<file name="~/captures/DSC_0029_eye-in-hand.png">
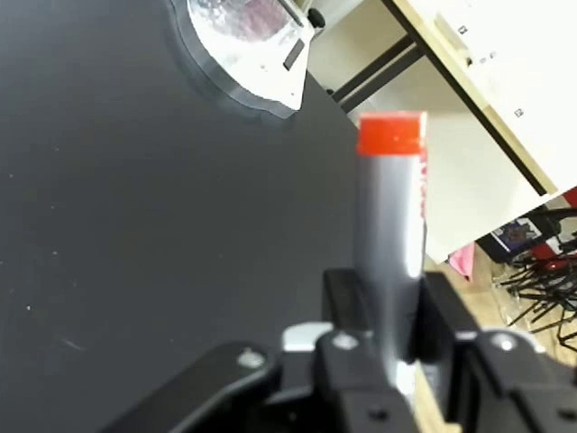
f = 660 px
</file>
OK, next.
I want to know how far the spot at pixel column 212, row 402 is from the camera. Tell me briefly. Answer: It's roughly 0.106 meters from the lens.
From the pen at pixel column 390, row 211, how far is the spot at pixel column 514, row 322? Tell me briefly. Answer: About 3.305 meters apart.
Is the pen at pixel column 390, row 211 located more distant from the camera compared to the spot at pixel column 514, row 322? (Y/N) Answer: N
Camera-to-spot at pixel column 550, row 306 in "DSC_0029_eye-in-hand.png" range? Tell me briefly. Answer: 3.358 meters from the camera.
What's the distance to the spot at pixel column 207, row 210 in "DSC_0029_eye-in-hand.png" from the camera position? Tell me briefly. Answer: I'd say 0.546 meters.
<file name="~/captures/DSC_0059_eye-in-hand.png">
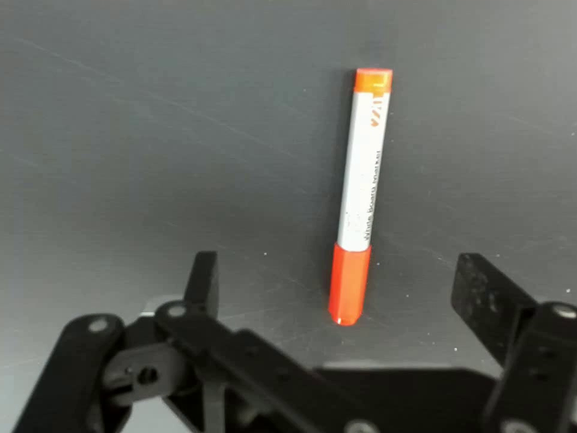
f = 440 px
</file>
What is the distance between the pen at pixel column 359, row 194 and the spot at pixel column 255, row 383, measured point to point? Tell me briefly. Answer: About 0.152 meters apart.
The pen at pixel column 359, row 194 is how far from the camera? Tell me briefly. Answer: I'd say 0.222 meters.
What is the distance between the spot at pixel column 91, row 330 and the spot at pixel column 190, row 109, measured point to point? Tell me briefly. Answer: It's about 0.146 meters.
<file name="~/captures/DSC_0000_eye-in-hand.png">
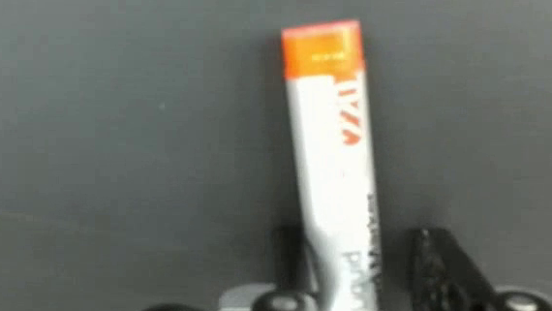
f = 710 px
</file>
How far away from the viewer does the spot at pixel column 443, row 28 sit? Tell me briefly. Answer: Maybe 0.162 meters.
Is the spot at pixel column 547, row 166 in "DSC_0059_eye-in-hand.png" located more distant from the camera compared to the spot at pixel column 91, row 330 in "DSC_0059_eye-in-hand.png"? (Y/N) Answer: Y
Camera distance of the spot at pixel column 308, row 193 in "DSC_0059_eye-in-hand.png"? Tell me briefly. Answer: 0.241 meters, roughly.
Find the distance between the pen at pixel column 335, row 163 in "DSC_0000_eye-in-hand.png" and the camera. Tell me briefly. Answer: 0.152 meters, roughly.
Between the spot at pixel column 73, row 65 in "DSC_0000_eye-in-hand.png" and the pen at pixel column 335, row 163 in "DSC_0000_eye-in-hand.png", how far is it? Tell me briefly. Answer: It comes to 0.062 meters.
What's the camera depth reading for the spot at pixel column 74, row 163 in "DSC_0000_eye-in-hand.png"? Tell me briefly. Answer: Depth: 0.162 meters.
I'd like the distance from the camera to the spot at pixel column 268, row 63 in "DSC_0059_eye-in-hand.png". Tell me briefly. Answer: It's roughly 0.214 meters from the lens.
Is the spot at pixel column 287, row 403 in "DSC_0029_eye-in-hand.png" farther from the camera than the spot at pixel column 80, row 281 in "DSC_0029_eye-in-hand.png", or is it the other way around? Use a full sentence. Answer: I'd go with the spot at pixel column 80, row 281 in "DSC_0029_eye-in-hand.png".
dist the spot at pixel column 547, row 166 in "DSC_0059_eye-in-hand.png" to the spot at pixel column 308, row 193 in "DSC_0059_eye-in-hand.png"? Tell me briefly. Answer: They're about 0.123 meters apart.
